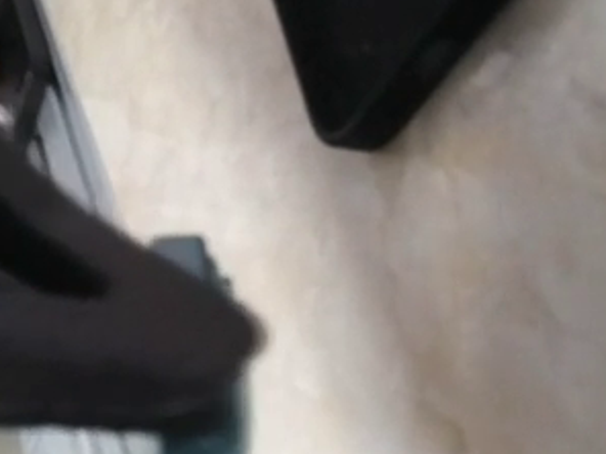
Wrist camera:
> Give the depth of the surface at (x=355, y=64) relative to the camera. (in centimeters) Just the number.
23.3
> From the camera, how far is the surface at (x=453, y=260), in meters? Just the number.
0.202
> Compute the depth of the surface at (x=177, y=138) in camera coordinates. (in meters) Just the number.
0.328
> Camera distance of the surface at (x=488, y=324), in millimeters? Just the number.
191
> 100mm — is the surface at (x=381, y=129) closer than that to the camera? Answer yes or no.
No.
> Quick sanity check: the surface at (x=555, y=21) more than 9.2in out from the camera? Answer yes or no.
No.
